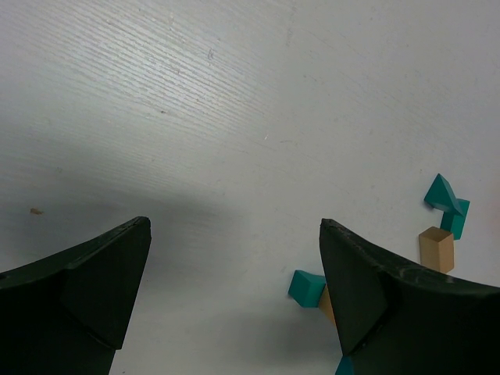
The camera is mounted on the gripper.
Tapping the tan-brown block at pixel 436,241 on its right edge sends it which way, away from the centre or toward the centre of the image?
Toward the centre.

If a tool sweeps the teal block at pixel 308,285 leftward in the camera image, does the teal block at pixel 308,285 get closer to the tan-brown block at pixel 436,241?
No.

